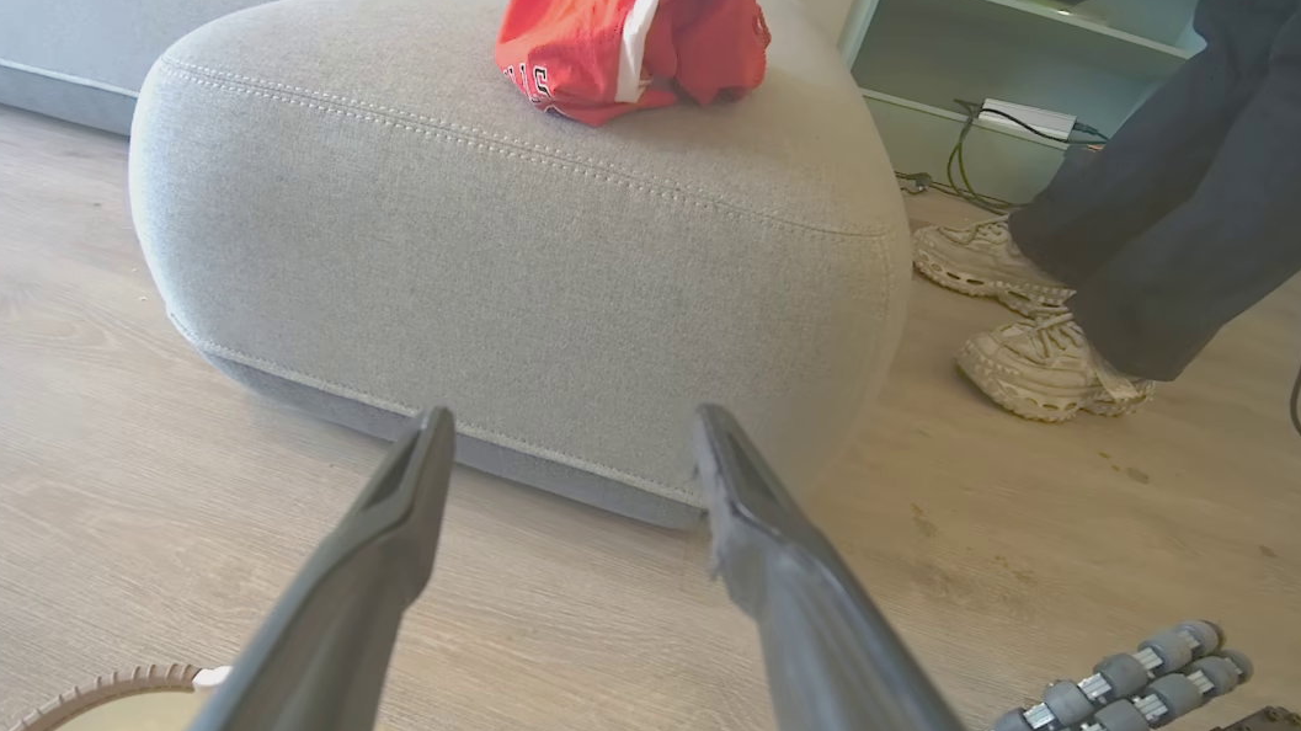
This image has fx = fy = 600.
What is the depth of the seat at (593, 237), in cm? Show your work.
Physical size: about 53.0 cm
Opposite edges: (129, 168), (908, 284)
Size in the image = sqrt((908 - 129)^2 + (284 - 168)^2) = 788 px
Depth = focal length * physical size / size in the image = 600 * 53.0 / 788 = 40.4 cm
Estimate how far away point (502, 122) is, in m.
0.36
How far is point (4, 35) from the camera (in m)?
0.81
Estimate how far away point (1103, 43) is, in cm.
122.0
